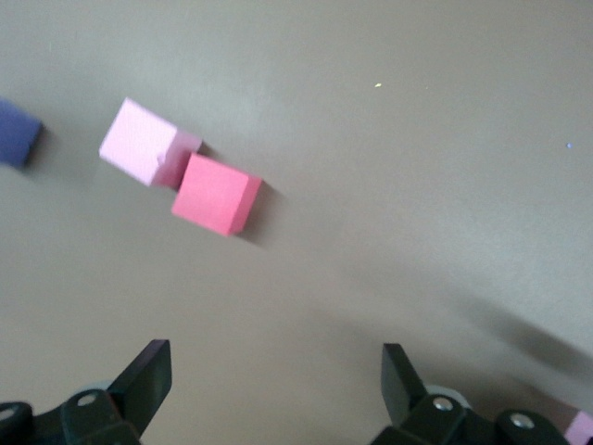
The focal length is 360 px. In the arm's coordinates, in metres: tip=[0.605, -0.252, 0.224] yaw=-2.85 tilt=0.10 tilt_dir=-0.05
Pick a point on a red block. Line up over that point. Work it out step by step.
Red block: at (216, 194)
Where the gripper would land: (310, 271)
Offset right in the image ≈ -0.082 m
Offset up in the image ≈ 0.085 m
Image right, in the arm's axes = (cos(yaw), sin(yaw)) = (cos(-2.85), sin(-2.85)) = (-0.958, -0.287)
Image up, in the arm's axes = (-sin(yaw), cos(yaw)) = (0.287, -0.958)
Move = offset right × image right + offset up × image up = -0.082 × (-0.958, -0.287) + 0.085 × (0.287, -0.958) = (0.103, -0.058) m
Goal = tip + move = (0.605, -0.252) + (0.103, -0.058) = (0.708, -0.310) m
Distance to move = √(0.103² + (-0.058)²) = 0.118 m
Lined up already (within 0.02 m)? 0.118 ≥ 0.02, so no
